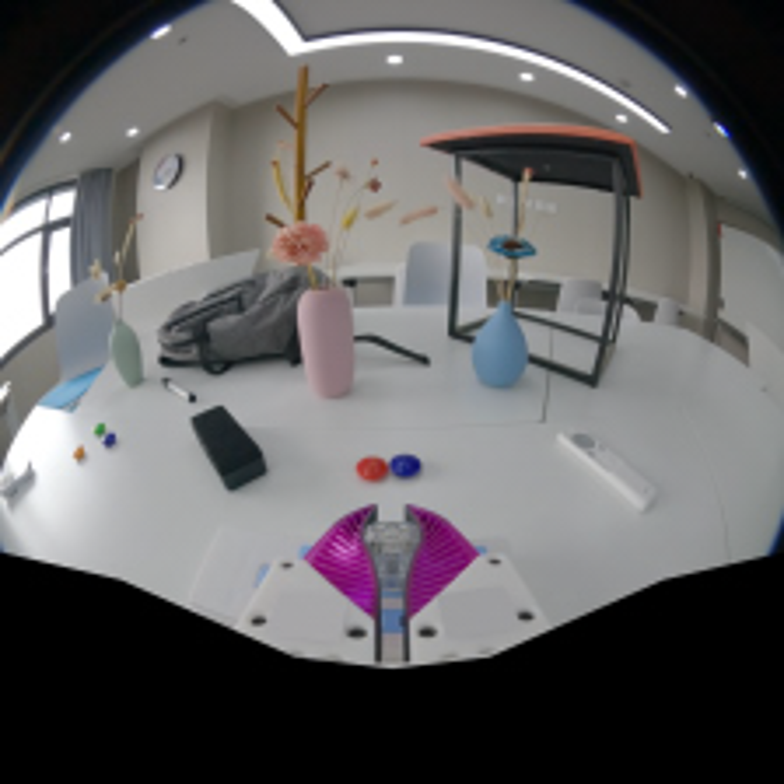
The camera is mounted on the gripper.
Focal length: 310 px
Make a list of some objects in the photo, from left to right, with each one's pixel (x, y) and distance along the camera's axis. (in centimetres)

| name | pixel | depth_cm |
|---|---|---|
| black rectangular case | [229, 449] | 28.1 |
| gray backpack | [257, 316] | 51.8 |
| pink vase | [323, 316] | 38.6 |
| red candy | [372, 470] | 29.1 |
| blue candy | [404, 467] | 29.3 |
| blue vase | [502, 348] | 42.6 |
| white remote control | [589, 449] | 29.1 |

